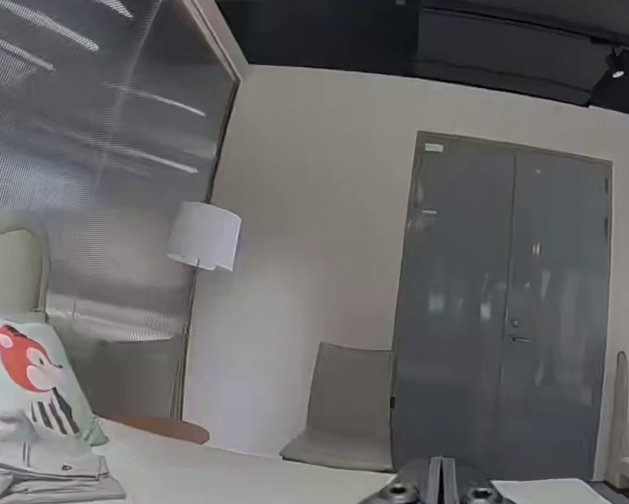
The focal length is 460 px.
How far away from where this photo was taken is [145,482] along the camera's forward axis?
3.216 feet

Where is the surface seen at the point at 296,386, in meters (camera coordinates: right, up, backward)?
(-0.138, -0.846, -2.874)

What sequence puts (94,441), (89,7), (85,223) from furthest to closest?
1. (85,223)
2. (89,7)
3. (94,441)

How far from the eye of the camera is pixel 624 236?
2.648 meters

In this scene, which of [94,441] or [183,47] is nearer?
[94,441]

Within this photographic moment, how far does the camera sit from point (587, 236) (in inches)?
106.43

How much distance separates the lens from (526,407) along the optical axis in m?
2.601

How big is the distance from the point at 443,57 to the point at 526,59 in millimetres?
566

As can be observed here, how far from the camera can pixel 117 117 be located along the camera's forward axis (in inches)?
81.81

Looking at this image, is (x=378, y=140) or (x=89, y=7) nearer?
(x=89, y=7)

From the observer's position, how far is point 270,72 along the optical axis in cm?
335.2

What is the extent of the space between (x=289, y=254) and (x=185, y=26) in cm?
156.1

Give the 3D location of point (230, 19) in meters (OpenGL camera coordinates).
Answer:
(-0.800, 1.897, -3.562)

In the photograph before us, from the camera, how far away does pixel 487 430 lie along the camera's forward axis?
2.626m

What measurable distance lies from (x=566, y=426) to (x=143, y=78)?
324.3cm

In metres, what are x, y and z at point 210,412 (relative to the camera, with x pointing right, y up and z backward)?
(-0.733, -1.034, -2.938)

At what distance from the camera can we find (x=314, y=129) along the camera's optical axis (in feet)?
10.455

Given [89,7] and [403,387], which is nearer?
[89,7]

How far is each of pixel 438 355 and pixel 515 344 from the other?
0.507 meters

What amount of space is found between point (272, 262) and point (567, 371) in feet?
6.793

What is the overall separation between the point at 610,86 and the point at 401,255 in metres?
2.141

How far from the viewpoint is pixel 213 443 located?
2889 millimetres

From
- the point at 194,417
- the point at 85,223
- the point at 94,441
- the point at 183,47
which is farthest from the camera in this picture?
the point at 194,417
